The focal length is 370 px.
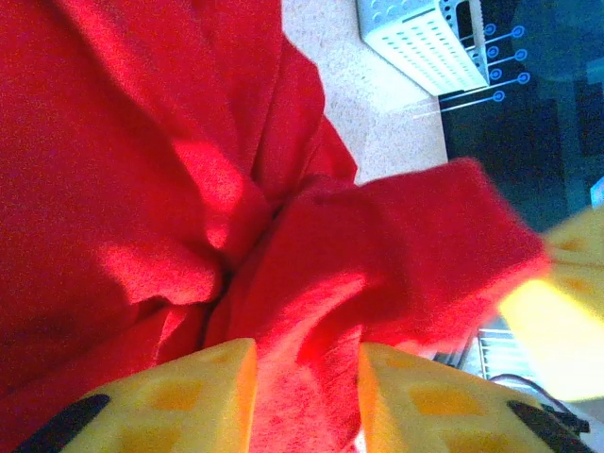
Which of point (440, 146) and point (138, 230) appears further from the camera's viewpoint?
point (440, 146)

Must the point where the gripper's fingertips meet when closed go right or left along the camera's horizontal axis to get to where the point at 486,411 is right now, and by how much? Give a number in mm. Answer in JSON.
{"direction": "right", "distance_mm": 29}

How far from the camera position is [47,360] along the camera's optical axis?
8.7 cm

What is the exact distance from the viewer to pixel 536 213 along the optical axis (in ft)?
2.024

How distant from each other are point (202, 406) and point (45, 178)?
0.203 feet

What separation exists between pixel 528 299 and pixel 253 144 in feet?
0.471

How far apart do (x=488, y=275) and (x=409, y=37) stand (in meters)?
0.364

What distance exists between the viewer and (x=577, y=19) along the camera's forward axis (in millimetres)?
539

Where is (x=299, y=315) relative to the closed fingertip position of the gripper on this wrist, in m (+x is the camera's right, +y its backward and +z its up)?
(-0.002, -0.015, 0.008)

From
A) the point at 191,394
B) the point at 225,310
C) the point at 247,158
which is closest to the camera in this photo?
the point at 191,394

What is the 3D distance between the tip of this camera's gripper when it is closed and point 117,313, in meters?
0.054

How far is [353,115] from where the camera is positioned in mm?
358

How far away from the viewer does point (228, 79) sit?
0.195 m

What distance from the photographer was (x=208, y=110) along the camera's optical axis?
0.137 metres

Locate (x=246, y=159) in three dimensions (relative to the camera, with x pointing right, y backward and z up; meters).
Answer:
(-0.029, -0.190, 0.034)

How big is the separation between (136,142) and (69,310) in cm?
4.8

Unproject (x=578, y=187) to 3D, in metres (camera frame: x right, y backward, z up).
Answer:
(0.440, -0.577, 0.061)

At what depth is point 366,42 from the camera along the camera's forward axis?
392 millimetres

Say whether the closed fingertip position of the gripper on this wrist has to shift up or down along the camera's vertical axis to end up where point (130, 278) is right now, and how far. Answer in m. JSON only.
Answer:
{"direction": "up", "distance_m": 0.021}

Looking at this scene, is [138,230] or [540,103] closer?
[138,230]

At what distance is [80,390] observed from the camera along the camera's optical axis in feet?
0.286

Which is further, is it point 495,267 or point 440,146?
point 440,146

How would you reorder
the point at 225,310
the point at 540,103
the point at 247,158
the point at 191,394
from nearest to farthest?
the point at 191,394, the point at 225,310, the point at 247,158, the point at 540,103

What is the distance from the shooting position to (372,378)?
0.253 ft

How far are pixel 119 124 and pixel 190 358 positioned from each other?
66 millimetres

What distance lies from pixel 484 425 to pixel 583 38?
692mm

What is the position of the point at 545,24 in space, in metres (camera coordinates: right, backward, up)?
(0.374, -0.560, 0.311)
